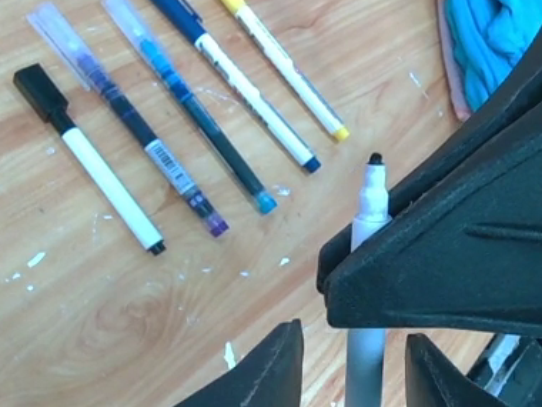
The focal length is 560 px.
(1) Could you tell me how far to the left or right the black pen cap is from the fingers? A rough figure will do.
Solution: left: 0.15 m
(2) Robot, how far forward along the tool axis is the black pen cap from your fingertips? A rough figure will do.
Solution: 0.15 m
